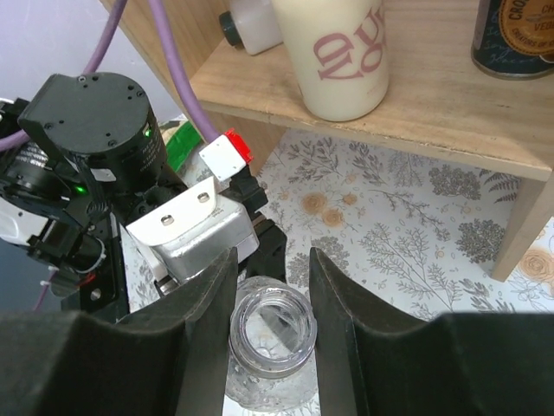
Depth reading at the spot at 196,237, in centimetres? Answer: 14
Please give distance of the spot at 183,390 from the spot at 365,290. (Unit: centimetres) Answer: 5
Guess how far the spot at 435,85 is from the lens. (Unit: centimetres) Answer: 29
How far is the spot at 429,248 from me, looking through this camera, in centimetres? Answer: 44
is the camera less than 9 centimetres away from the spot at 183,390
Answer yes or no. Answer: yes
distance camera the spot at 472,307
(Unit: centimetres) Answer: 39
